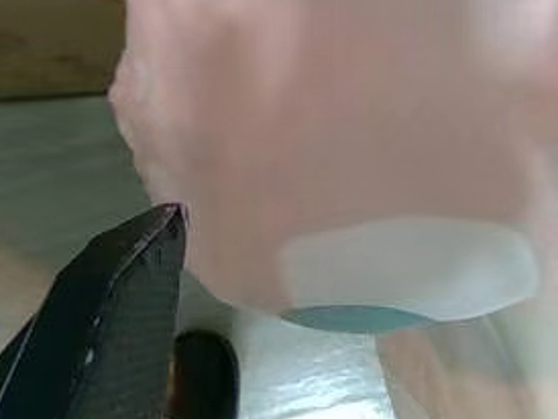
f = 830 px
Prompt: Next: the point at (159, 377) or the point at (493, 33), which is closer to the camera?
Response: point at (159, 377)

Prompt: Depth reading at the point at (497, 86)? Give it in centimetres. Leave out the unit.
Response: 18

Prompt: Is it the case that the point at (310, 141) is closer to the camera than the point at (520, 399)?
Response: yes

